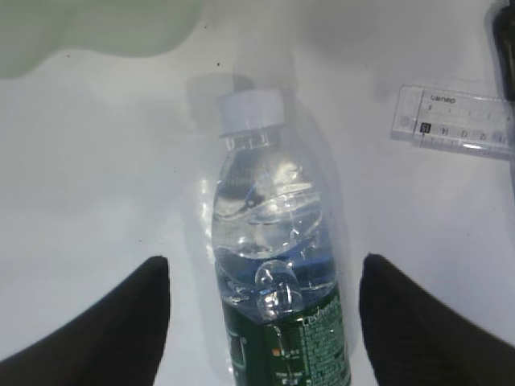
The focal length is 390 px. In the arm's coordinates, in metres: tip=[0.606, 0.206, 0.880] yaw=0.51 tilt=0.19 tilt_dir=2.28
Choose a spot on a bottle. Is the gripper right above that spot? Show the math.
Bottle: pixel (276, 273)
Where the gripper would land: (267, 231)
Gap right in the picture ≈ 0.004 m
Gap up in the picture ≈ -0.018 m
Picture right, in the arm's axes = (cos(yaw), sin(yaw)) = (cos(0.51), sin(0.51)) = (0.873, 0.488)
Picture up, in the arm's axes = (-sin(yaw), cos(yaw)) = (-0.488, 0.873)
Move = gap right × picture right + gap up × picture up = 0.004 × (0.873, 0.488) + (-0.018) × (-0.488, 0.873) = (0.012, -0.014) m
New position = tip + move = (0.606, 0.206) + (0.012, -0.014) = (0.618, 0.192) m
Distance to move = √(0.012² + (-0.014)²) = 0.018 m
Lined up (within 0.02 m)? 0.018 < 0.02, so yes
